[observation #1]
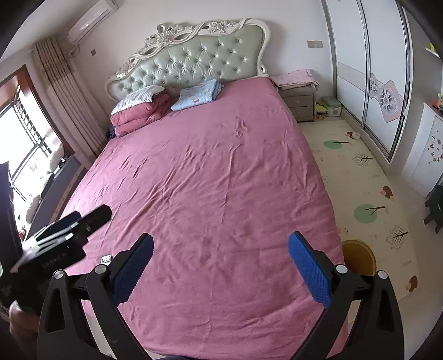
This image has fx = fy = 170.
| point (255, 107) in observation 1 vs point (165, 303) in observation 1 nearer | point (165, 303) in observation 1 |
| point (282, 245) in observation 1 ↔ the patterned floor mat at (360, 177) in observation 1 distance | 1.112 metres |
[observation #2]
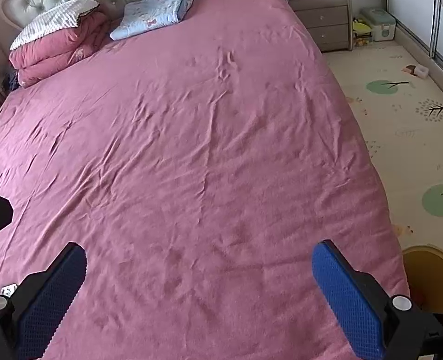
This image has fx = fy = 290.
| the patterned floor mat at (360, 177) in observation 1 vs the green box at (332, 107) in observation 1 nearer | the patterned floor mat |
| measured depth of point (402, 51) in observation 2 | 1.530 metres |
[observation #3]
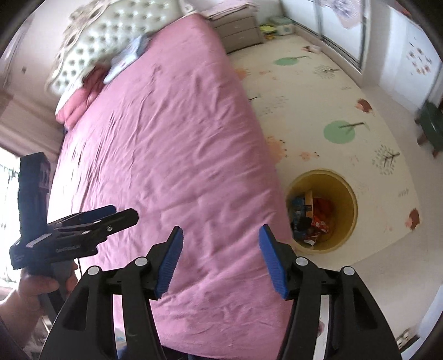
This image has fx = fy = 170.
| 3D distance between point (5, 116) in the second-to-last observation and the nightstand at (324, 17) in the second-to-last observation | 2.085 metres |
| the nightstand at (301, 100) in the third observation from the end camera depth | 1.453 metres |
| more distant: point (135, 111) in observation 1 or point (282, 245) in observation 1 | point (135, 111) in observation 1 |
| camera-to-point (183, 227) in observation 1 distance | 0.603 metres |
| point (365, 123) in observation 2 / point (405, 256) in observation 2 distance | 0.806 metres |
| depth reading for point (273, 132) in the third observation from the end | 0.816 metres |
